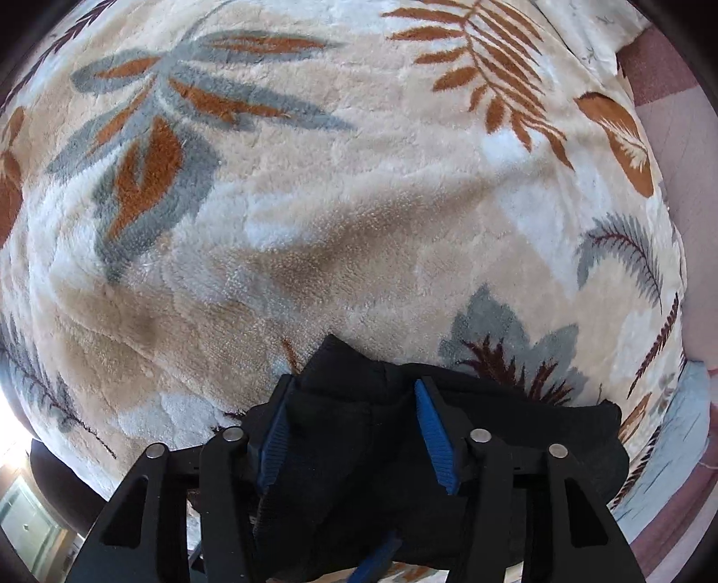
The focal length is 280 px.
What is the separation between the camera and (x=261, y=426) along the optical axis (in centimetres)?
7.9

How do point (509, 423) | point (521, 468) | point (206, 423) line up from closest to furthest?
point (521, 468)
point (206, 423)
point (509, 423)

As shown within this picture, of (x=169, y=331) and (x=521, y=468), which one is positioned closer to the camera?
(x=521, y=468)

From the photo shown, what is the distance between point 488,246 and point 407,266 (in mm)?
43

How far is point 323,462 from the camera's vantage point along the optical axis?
0.342 feet

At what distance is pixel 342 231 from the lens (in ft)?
0.318

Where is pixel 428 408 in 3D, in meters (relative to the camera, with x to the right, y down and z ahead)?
(0.027, 0.037, 0.095)

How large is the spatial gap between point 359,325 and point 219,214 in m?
0.070

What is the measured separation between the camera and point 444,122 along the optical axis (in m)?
0.098

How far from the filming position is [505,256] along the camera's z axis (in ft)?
0.398

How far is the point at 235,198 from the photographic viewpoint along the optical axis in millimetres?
84

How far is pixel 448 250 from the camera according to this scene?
11.4 centimetres

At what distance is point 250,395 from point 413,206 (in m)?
0.104

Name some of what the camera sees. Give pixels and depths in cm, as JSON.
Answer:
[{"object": "cream blanket", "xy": [313, 224], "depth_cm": 9.2}]

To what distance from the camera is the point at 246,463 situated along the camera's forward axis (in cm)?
6.7

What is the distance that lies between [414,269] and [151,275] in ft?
0.341

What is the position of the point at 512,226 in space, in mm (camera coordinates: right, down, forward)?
(79, -42, 118)

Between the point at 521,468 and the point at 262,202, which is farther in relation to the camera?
the point at 262,202
